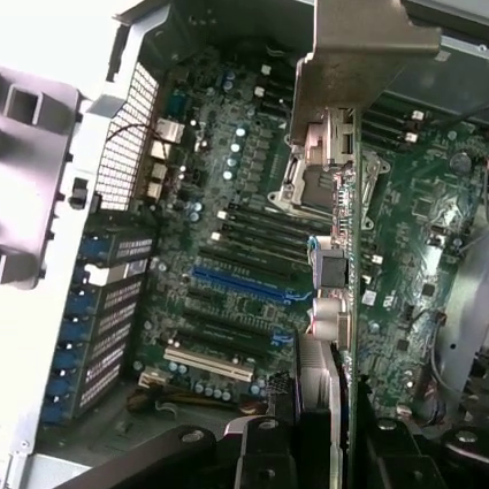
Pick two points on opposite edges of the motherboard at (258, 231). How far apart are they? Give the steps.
Actual size: about 29.3 cm
Endpoints: (153, 204), (451, 281)
Size in the image = sqrt((451 - 153)^2 + (281 - 204)^2) = 308 px
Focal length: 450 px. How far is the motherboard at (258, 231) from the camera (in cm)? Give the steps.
Distance from the camera = focal length * actual size / size in the image = 450 * 29.3 / 308 = 42.8 cm
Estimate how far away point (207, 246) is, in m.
0.431
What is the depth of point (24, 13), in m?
0.432
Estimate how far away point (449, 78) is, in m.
0.344
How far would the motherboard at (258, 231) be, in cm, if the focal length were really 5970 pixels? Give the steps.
Distance from the camera = focal length * actual size / size in the image = 5970 * 29.3 / 308 = 567.9 cm
